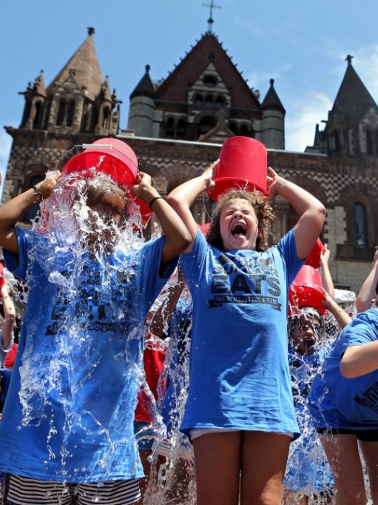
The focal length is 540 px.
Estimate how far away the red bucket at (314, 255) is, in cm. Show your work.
Edges: (321, 239), (311, 266)
True span ≈ 25.7 cm
Span in the image = √((321 − 311)² + (266 − 239)²) = 29 px
Depth = focal length × true span ÷ span in the image = 540 × 25.7 ÷ 29 = 478.6 cm
